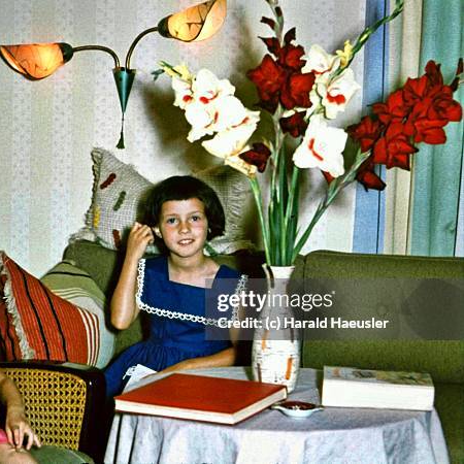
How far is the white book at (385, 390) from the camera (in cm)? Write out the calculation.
Endpoints: (321, 385), (435, 392)
True span ≈ 22.9 cm
Apparent span = √((435 − 321)² + (392 − 385)²) = 114 px
Focal length ≈ 860 px
Distance = focal length × true span / apparent span = 860 × 22.9 / 114 = 172.8 cm
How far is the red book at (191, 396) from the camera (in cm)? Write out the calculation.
Endpoints: (115, 410), (286, 391)
True span ≈ 33.6 cm
Apparent span = √((286 − 115)² + (410 − 391)²) = 172 px
Distance = focal length × true span / apparent span = 860 × 33.6 / 172 = 168.0 cm
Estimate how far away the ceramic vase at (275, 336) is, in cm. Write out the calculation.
Endpoints: (287, 266), (287, 392)
True span ≈ 27.0 cm
Apparent span = 392 − 266 = 126 px
Distance = focal length × true span / apparent span = 860 × 27.0 / 126 = 184.3 cm
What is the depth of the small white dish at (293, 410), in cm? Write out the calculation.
Endpoints: (272, 406), (322, 410)
True span ≈ 9.8 cm
Apparent span = √((322 − 272)² + (410 − 406)²) = 50 px
Distance = focal length × true span / apparent span = 860 × 9.8 / 50 = 168.6 cm
